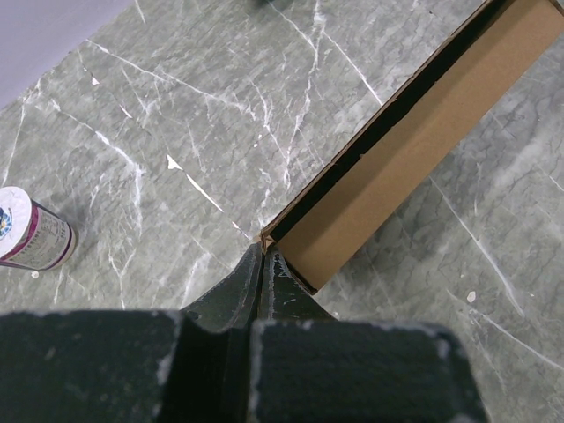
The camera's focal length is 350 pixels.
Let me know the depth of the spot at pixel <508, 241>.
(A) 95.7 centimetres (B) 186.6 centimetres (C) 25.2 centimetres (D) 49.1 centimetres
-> C
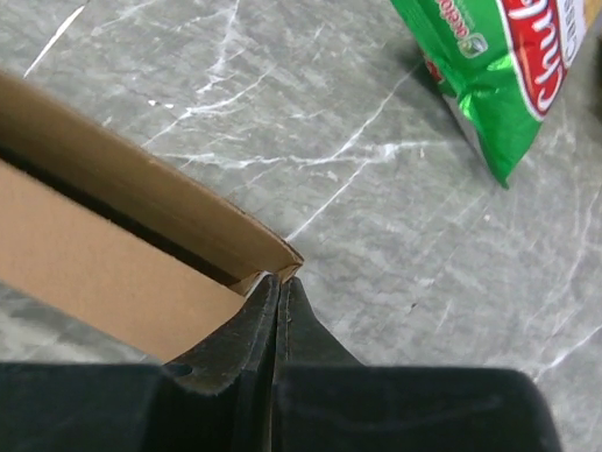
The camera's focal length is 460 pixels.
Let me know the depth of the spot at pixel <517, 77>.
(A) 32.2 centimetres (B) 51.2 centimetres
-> A
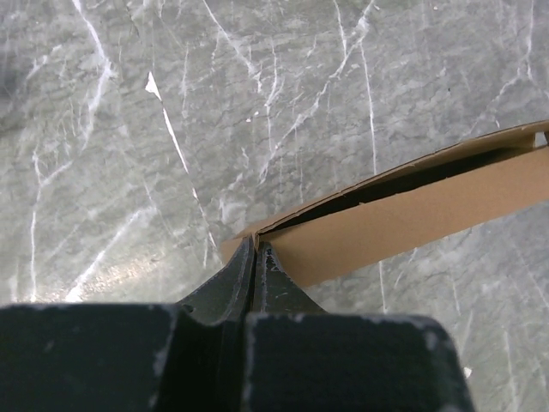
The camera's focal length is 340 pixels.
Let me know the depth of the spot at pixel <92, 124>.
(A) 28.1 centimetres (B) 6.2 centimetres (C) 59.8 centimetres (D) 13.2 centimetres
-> A
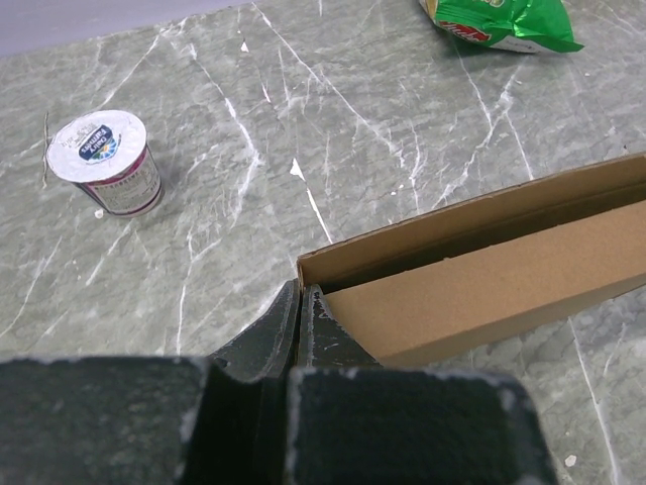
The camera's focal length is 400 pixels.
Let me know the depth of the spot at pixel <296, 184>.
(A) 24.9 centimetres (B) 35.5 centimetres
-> B
